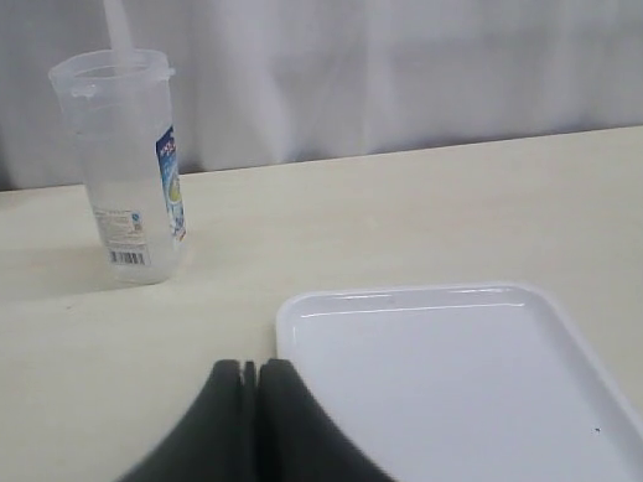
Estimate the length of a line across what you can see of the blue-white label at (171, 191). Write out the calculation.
Physical span ≈ 8.9 cm
Endpoints: (164, 134), (177, 241)
Span in the image = √((177 − 164)² + (241 − 134)²) = 108 px
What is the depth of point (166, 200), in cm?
46.8
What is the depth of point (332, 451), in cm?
8.1
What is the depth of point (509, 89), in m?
0.672
